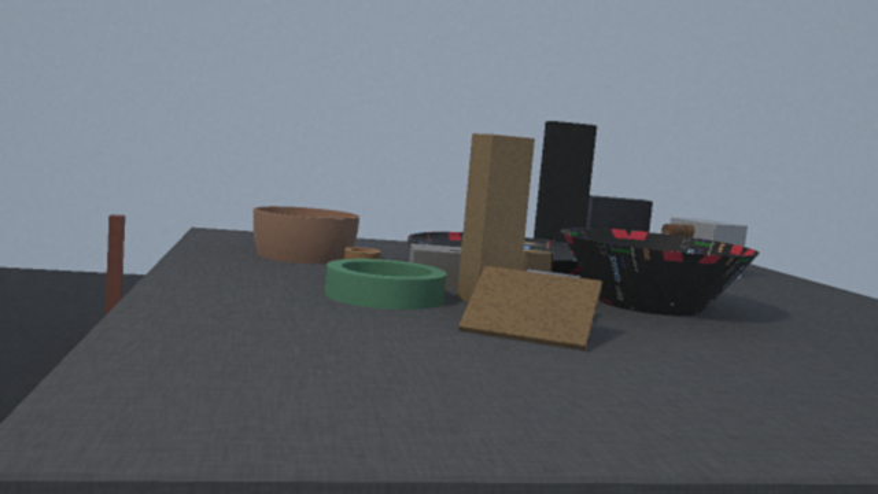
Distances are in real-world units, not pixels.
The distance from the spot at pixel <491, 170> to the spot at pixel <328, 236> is 9.0 inches.
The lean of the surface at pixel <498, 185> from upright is 0°.
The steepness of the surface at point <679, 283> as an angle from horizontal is 55°.
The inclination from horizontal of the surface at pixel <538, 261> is 89°.
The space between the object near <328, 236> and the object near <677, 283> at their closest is 8.5 inches.
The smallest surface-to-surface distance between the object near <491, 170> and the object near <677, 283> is 2.3 inches.
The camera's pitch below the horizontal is 7°.
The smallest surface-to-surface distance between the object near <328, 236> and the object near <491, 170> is 6.8 inches.
